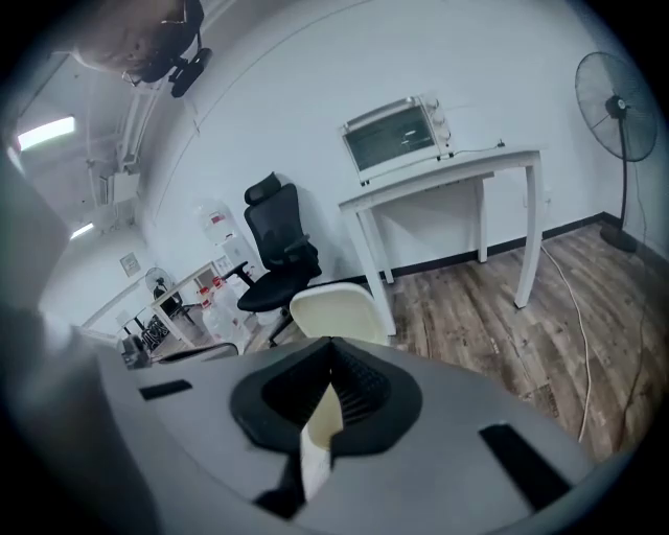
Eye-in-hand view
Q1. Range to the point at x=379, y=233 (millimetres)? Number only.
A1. 1130

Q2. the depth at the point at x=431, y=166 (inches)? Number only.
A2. 15.6

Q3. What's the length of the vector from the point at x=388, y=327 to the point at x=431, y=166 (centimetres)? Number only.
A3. 75.3

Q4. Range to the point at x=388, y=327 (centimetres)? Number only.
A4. 78.6

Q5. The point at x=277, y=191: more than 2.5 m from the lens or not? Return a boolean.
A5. False

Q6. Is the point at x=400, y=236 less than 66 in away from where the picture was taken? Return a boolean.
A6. True

